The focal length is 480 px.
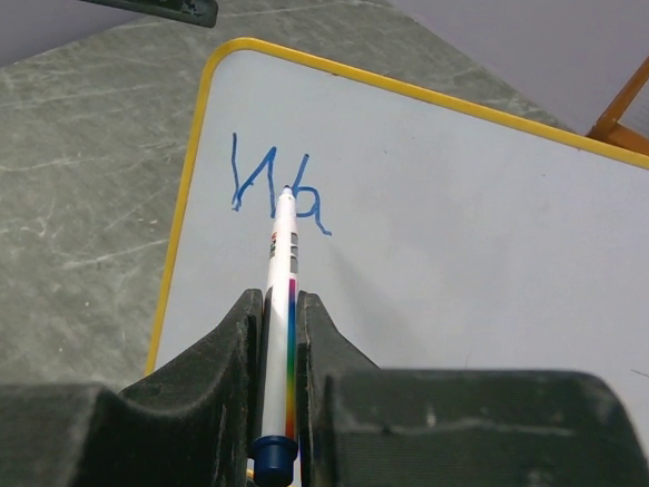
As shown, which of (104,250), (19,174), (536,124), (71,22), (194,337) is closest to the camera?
(536,124)

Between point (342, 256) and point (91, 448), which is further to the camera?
point (342, 256)

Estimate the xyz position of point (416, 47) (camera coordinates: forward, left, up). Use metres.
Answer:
(0.686, -0.129, 0.276)

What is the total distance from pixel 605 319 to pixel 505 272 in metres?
0.058

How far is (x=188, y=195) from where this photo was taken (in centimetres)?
28.7

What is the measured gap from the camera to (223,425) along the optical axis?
0.243 ft

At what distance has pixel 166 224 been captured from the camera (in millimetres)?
474

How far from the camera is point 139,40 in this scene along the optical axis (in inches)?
24.60

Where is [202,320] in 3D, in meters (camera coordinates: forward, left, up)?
(0.308, 0.079, -0.049)

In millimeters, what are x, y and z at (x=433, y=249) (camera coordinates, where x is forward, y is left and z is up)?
(273, -60, -3)

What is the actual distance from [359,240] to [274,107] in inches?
3.46

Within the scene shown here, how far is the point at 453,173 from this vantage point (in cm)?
26.0

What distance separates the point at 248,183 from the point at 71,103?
1.282ft

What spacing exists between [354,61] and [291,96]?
1.396ft

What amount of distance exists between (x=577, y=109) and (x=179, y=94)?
0.493m

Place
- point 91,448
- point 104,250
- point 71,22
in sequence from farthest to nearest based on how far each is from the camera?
point 71,22 → point 104,250 → point 91,448

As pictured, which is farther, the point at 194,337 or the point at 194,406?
the point at 194,337

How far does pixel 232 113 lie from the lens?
26.9cm

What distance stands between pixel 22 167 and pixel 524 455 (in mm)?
572

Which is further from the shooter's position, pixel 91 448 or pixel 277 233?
pixel 277 233

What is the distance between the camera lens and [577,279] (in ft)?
0.867

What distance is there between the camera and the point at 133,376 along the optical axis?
0.390 meters

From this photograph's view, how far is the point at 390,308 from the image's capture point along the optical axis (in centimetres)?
28.7
